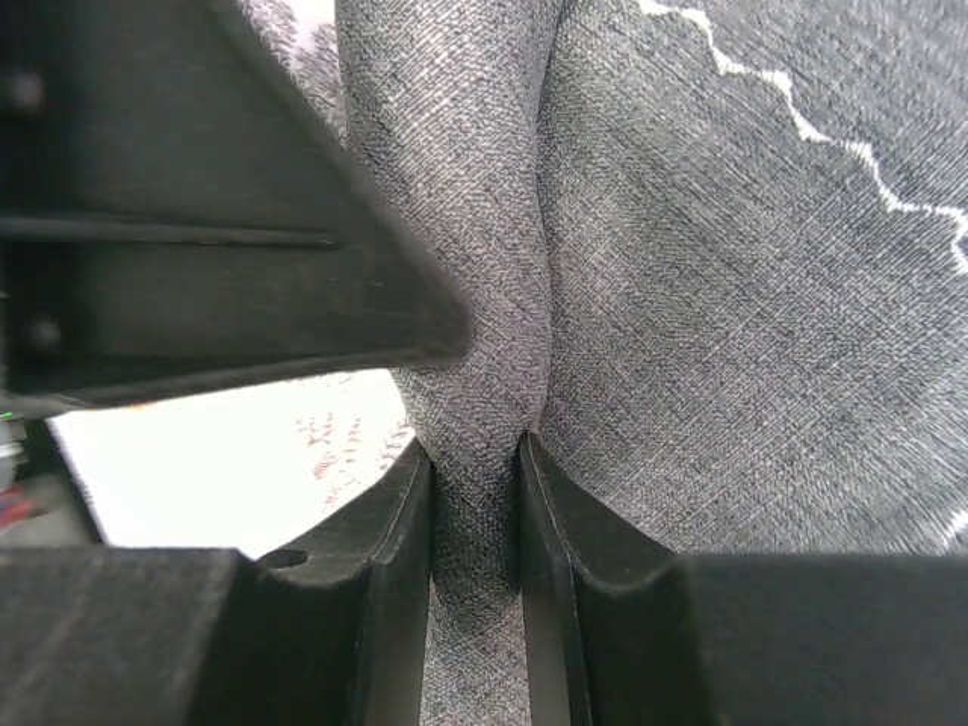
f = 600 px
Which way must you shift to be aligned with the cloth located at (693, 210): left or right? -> Right.
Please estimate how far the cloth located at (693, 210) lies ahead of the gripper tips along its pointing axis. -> Approximately 3.5cm.
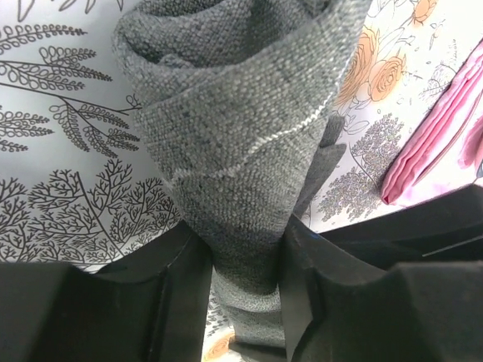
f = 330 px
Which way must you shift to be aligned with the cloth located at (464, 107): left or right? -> Right.
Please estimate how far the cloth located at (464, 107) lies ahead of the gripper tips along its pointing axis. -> Approximately 11.9cm.
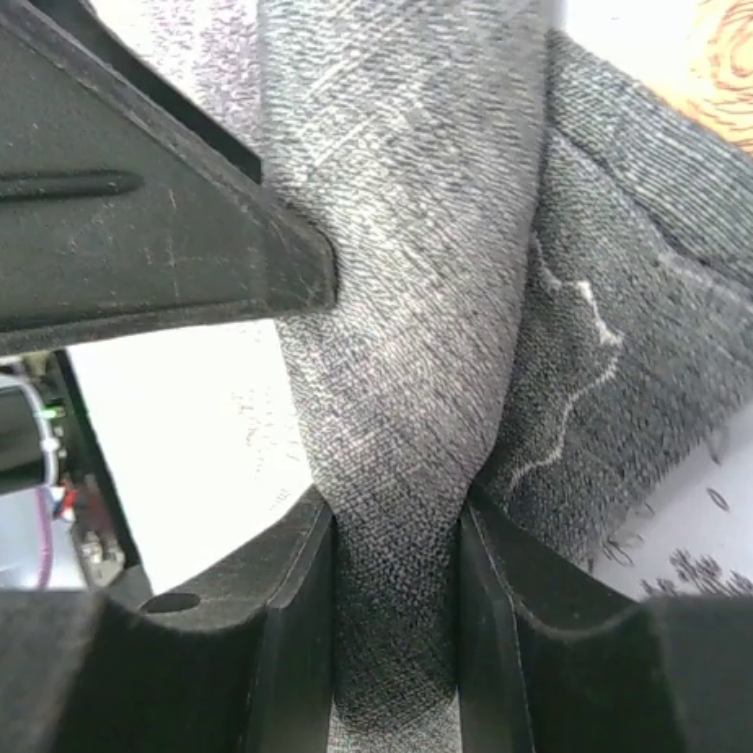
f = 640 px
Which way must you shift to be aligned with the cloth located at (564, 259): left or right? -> Right.
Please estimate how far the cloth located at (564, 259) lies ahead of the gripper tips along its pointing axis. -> Approximately 1.7cm.
